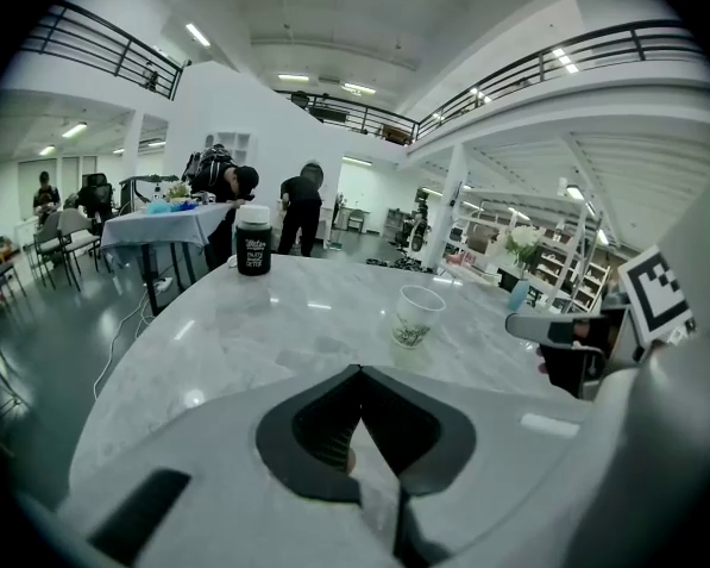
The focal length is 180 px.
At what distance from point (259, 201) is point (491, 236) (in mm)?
3681

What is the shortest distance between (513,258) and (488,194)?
1.030m

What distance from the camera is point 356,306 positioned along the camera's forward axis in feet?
1.221

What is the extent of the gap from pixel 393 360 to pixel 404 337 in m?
0.042

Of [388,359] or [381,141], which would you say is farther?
[381,141]

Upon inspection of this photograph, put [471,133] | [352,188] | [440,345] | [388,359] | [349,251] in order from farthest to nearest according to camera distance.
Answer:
1. [352,188]
2. [349,251]
3. [471,133]
4. [440,345]
5. [388,359]

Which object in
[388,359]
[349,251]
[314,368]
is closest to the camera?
[314,368]

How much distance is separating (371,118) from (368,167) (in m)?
1.465

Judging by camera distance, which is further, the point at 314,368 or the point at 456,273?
the point at 456,273

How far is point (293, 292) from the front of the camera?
0.374 meters

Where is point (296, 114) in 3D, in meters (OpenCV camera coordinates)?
(-1.081, -3.036, 2.421)

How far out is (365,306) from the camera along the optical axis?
1.243ft

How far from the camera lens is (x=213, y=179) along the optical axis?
1116 mm

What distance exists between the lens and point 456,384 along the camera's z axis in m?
0.225

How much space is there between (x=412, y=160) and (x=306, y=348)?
5.172 meters

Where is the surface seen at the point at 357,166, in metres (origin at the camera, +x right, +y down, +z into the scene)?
(0.052, -3.492, 4.733)

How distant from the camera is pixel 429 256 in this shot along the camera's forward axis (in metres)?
2.922

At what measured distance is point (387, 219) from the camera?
5407mm

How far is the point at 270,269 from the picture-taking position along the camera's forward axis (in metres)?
0.445

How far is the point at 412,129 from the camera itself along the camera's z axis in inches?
156.95

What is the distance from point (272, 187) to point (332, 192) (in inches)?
43.46

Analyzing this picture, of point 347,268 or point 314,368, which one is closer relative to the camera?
point 314,368

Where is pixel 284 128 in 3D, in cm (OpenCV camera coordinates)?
(-127.5, -276.1, 246.6)
